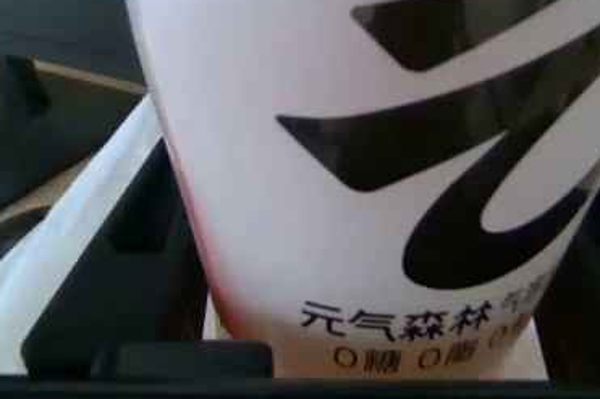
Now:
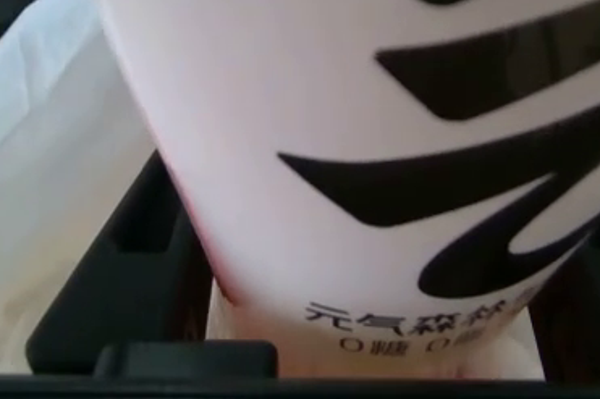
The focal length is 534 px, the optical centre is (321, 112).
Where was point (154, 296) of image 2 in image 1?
on the gripper
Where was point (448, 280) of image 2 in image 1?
on the gripper
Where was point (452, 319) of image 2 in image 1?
on the gripper
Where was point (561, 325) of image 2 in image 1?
on the gripper
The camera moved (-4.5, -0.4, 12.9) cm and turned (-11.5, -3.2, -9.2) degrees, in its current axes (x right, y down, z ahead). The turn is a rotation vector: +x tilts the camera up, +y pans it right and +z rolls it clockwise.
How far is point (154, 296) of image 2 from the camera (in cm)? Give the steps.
Match in image 1: it moves with the camera, so can't triangulate
Depth ≈ 7.3 cm
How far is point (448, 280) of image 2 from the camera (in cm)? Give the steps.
Match in image 1: it moves with the camera, so can't triangulate
Depth ≈ 6.6 cm
